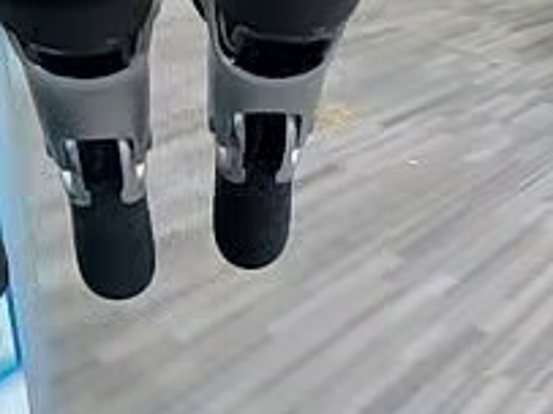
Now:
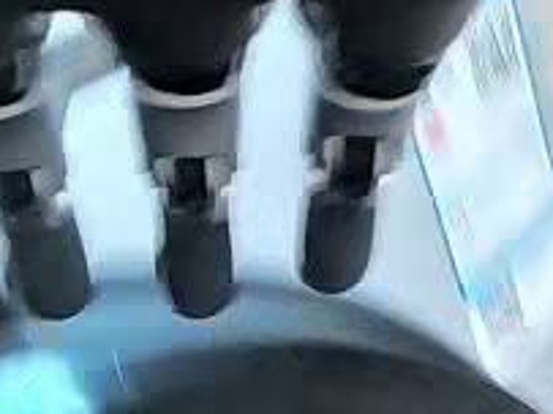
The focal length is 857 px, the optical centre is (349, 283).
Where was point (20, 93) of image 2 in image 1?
on the gripper
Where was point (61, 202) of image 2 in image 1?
moved
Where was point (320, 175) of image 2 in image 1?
moved
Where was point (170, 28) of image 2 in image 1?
on the gripper
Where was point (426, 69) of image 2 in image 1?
on the gripper
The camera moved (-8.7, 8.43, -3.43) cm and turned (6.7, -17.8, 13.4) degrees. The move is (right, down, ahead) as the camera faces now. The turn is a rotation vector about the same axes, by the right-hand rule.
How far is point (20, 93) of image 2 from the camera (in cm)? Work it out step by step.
Same point in image 1: it moves with the camera, so can't triangulate
Depth ≈ 10.3 cm
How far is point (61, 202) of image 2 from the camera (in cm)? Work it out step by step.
Same point in image 1: it moved, so can't triangulate
Depth ≈ 12.9 cm
